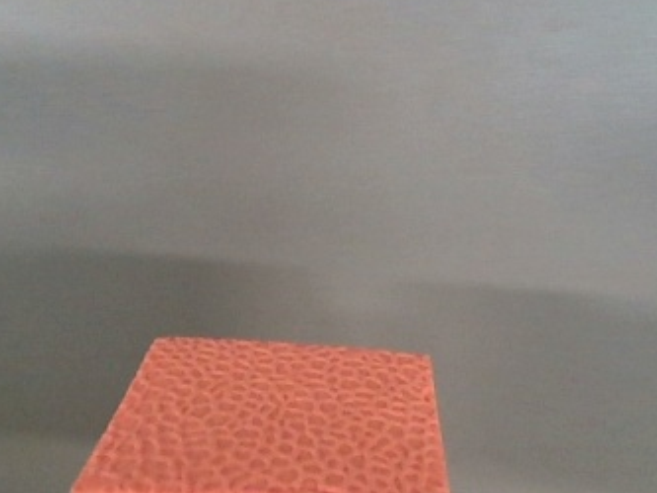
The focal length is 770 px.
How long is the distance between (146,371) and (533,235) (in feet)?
0.529

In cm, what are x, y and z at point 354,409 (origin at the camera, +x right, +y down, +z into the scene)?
(0.5, 2.9, 13.9)

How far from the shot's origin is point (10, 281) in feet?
0.919

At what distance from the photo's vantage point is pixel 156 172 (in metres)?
0.269

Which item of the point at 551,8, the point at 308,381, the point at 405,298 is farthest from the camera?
the point at 405,298

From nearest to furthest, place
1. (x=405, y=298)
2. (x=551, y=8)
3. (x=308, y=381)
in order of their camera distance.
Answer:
(x=308, y=381)
(x=551, y=8)
(x=405, y=298)

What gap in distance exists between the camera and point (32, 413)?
29.3 centimetres

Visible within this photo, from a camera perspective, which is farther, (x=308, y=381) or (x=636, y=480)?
(x=636, y=480)

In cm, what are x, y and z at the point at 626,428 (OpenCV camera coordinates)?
(10.9, 6.7, 28.0)

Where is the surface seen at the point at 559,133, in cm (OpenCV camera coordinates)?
(7.8, -3.8, 25.7)

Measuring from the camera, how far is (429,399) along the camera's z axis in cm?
14.4

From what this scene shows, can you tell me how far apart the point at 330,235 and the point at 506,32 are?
3.57 inches

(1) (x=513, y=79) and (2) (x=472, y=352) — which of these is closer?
(1) (x=513, y=79)

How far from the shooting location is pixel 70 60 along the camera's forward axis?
25.9 cm

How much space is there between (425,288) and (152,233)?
0.326 feet

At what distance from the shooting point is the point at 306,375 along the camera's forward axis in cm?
14.9

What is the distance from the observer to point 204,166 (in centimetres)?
26.8

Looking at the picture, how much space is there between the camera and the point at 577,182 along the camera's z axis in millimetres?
260

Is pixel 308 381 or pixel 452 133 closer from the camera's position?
pixel 308 381

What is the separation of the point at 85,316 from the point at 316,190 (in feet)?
0.322

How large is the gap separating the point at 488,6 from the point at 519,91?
0.030 metres

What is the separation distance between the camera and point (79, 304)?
28.1 centimetres

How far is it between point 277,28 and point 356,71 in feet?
0.099
